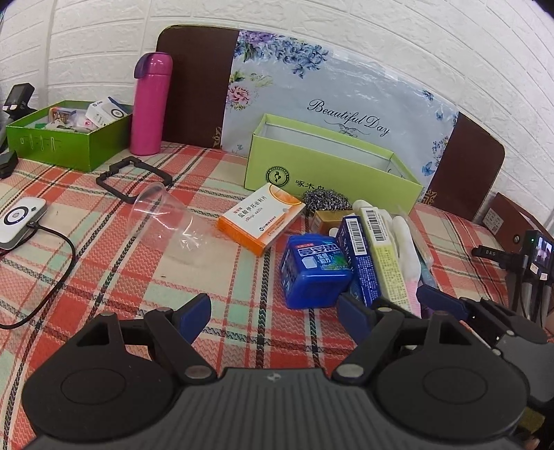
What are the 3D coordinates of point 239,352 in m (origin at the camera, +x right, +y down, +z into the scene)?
(-0.029, 0.100, 0.199)

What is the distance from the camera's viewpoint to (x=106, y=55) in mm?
384

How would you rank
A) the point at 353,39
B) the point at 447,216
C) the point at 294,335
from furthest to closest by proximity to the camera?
the point at 447,216 → the point at 353,39 → the point at 294,335

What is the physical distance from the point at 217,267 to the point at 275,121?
0.33 m

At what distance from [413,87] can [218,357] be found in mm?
554

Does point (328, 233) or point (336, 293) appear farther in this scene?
point (328, 233)

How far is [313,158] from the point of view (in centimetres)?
35.0

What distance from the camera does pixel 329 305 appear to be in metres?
0.26

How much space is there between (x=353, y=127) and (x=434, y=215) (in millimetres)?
271

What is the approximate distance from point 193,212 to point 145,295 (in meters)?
0.14

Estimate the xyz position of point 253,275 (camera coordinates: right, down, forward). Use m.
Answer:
(-0.022, 0.044, 0.272)

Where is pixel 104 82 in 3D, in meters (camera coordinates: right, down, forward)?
(-0.394, -0.353, 0.424)

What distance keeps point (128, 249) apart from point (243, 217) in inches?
5.51

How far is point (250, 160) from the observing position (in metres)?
0.36

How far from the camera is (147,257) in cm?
24.9

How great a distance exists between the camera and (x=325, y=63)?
1.285 ft

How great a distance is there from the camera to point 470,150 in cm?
45.7

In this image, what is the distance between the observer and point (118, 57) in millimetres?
391

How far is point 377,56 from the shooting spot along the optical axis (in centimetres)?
38.9

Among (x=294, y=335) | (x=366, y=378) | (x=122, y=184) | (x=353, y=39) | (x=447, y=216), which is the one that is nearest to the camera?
(x=366, y=378)

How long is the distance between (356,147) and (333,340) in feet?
1.28

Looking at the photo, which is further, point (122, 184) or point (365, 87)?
point (365, 87)

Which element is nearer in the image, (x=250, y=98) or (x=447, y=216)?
(x=250, y=98)
